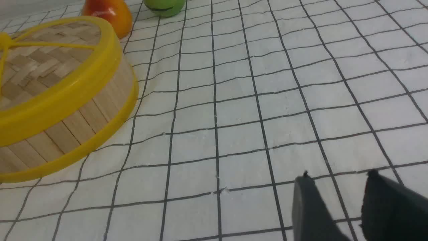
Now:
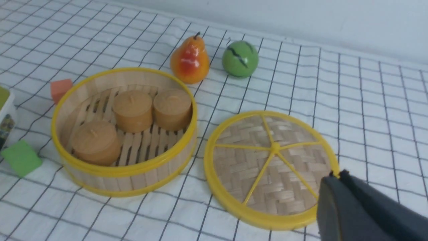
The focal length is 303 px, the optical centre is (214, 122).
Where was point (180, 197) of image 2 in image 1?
[134, 142]
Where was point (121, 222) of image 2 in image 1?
[59, 196]
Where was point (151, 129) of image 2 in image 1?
hidden
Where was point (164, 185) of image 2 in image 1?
[109, 139]
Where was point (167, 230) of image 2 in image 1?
[122, 178]
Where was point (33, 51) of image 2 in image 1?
out of view
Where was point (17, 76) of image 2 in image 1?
out of view
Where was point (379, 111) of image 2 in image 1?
out of view
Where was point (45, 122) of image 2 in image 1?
out of view
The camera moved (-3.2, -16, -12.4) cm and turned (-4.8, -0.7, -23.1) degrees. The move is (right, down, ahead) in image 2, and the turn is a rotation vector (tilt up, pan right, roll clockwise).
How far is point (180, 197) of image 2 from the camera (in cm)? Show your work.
Match in image 1: (134, 142)
Lens distortion: small
Corrected for the turn = (134, 142) rotated by (4.8, 0.7, 23.1) degrees = (141, 85)
Shift in y = 85 - 197 = -112 px
Pixels from centre = 85 - 122 = -37 px
Depth = (focal length * move down - pixels from centre * move ahead) / shift = (303 * (-16) - (-37) * (-12.4)) / (-112) = (-4848 - 458.8) / (-112) = -5306.8 / (-112) = 47.4 cm
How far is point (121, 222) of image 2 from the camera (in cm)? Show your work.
Match in image 1: (59, 196)
Lens distortion: small
Corrected for the turn = (59, 196) rotated by (4.8, 0.7, 23.1) degrees = (53, 105)
Shift in y = 105 - 222 = -117 px
Pixels from centre = 105 - 122 = -17 px
Depth = (focal length * move down - pixels from centre * move ahead) / shift = (303 * (-16) - (-17) * (-12.4)) / (-117) = (-4848 - 210.8) / (-117) = -5058.8 / (-117) = 43.2 cm
